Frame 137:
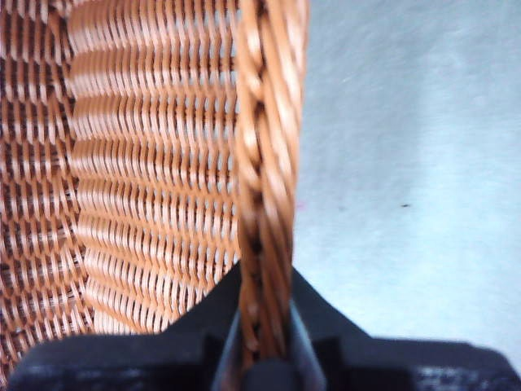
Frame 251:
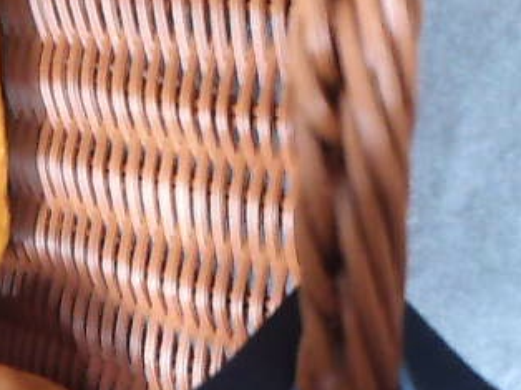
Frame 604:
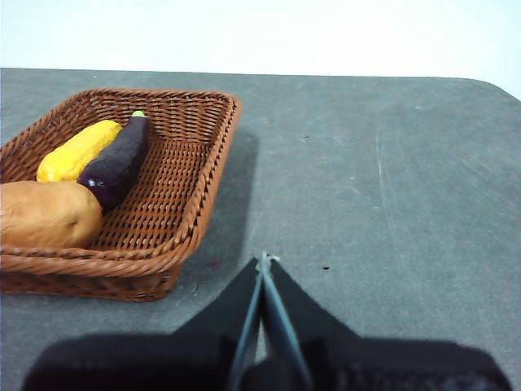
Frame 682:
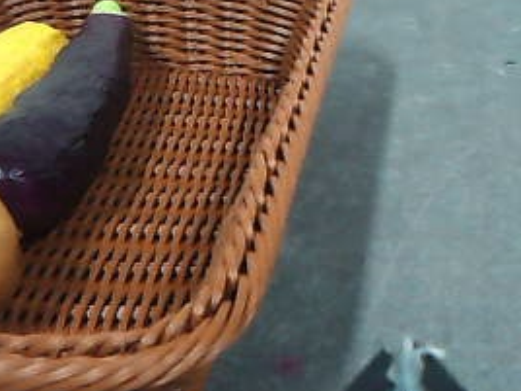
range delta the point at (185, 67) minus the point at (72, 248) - 0.120 meters
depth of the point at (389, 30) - 0.524 meters
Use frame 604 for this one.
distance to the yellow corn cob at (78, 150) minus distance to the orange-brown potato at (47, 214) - 0.093 meters
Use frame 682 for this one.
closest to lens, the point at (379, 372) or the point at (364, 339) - the point at (379, 372)
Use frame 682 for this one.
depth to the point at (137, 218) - 0.353 meters
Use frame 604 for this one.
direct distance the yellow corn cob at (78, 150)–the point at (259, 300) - 0.295 meters
